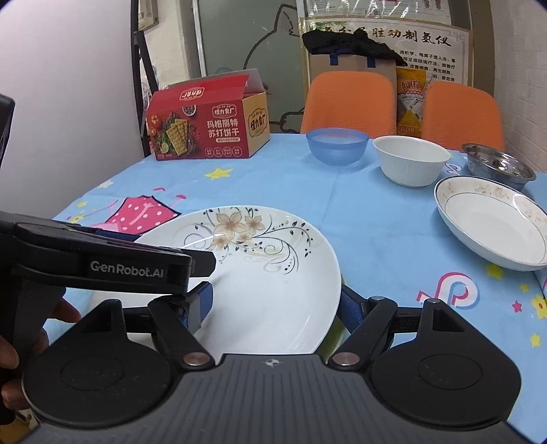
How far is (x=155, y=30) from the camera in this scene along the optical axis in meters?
1.436

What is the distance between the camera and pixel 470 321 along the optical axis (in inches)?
5.40

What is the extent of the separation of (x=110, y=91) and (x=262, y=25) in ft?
3.706

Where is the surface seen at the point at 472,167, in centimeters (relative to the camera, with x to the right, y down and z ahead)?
(30.9, -8.6, 30.3)

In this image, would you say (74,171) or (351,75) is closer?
(74,171)

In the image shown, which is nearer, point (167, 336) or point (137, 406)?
point (137, 406)

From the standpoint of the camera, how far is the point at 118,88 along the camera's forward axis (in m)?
0.574

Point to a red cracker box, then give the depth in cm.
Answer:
[204,129], 44.3 cm

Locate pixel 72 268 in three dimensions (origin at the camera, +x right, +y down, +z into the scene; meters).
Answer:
(-0.072, 0.016, 0.069)

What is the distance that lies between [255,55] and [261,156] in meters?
1.290

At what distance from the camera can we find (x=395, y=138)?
0.355m

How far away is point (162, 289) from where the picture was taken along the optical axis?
9.9 centimetres

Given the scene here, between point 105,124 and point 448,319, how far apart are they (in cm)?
81.2

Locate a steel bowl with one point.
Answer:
(497, 166)

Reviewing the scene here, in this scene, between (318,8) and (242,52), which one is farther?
(242,52)

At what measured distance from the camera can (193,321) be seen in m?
0.100

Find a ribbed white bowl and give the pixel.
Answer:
[410, 158]

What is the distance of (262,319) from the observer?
14.5 centimetres

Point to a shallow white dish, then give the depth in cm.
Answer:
[492, 222], 22.2 cm

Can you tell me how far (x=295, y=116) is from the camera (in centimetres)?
149.9

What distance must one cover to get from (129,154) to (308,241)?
0.757m

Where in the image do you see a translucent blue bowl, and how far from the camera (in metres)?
[337,145], 0.347 metres
